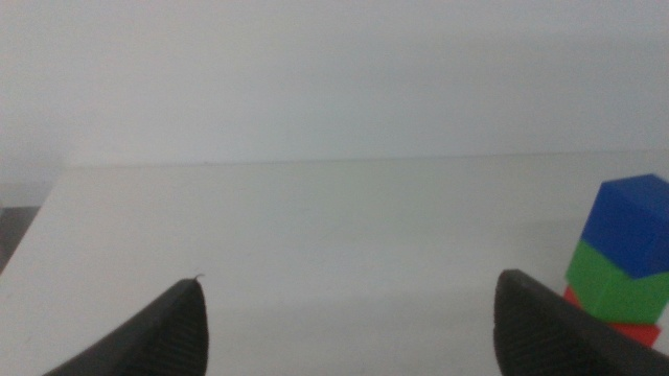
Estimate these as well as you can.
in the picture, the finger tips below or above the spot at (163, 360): above
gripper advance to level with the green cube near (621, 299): 0.181m
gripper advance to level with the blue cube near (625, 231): 0.183m
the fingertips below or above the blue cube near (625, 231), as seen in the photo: below
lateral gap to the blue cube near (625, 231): right 0.191m
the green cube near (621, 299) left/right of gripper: right
